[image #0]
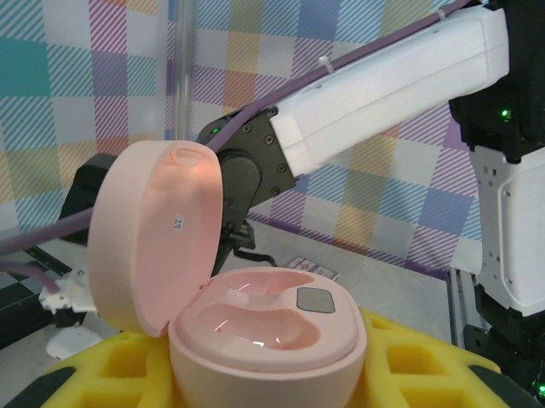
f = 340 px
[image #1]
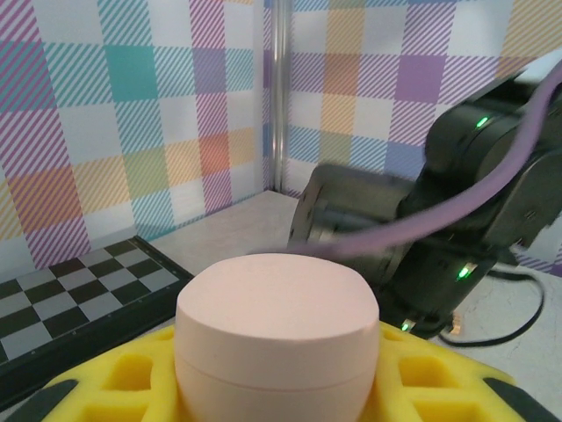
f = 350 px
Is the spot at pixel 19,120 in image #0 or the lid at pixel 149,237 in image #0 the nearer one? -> The lid at pixel 149,237 in image #0
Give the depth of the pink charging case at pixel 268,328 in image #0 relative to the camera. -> Roughly 6.4 centimeters
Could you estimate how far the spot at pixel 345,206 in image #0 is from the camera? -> Roughly 80.0 centimeters
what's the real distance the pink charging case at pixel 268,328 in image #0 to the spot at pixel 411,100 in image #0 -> Roughly 22.9 centimeters
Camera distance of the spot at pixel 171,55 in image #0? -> Roughly 84.5 centimeters
